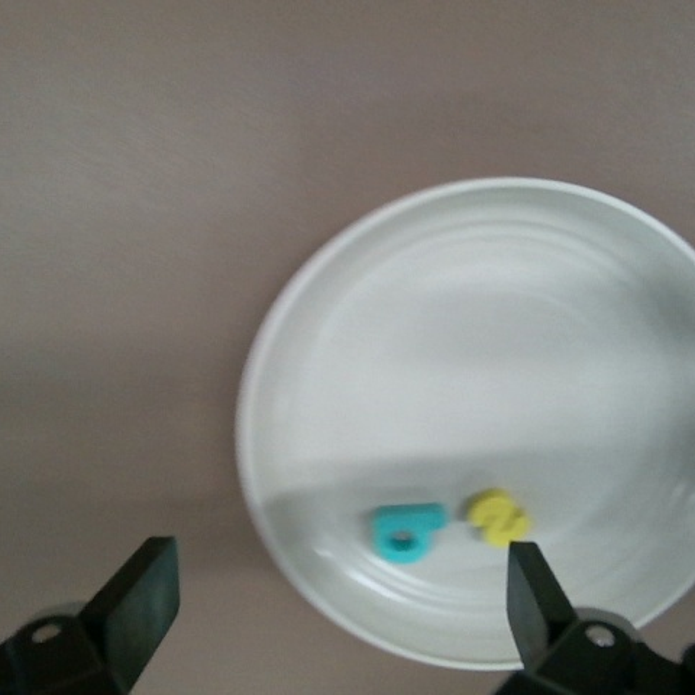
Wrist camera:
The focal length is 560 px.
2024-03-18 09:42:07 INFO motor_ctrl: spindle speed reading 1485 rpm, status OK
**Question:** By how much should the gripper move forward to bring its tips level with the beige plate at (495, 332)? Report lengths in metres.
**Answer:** 0.070 metres

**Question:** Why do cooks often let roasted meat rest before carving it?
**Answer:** Resting helps the meat hold on to its juices when it is cut.

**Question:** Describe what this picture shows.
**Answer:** A pale round plate with a small teal piece and a small yellow piece on it sits on a brownish surface, with two black gripper fingers at the bottom of the view.

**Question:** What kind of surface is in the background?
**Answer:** A smooth, plain brownish-grey surface

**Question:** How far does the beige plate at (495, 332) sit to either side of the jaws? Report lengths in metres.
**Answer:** right: 0.056 metres

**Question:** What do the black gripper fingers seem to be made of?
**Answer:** Probably plastic or coated metal

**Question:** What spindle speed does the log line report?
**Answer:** The log line reports a spindle speed of 1485 rpm.

